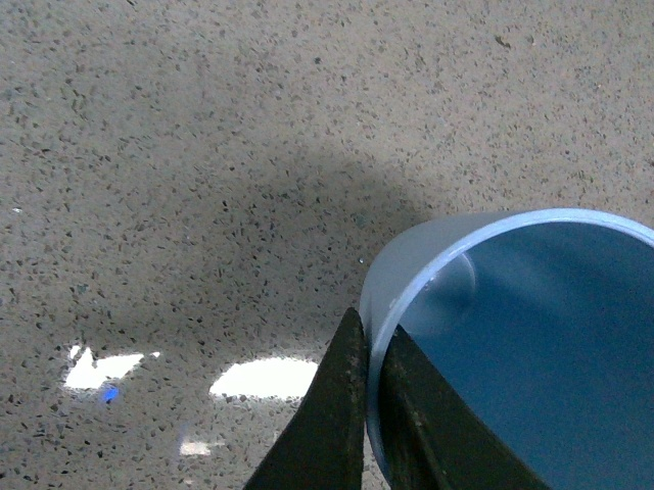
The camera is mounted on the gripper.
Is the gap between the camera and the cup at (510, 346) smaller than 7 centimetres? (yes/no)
no
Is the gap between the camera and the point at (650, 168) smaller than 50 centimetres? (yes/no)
yes
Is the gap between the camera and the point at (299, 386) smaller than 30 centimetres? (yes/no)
yes
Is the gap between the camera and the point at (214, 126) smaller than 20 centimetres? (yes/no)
yes
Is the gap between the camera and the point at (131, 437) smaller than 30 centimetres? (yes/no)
yes
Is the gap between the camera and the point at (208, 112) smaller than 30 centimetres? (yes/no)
yes
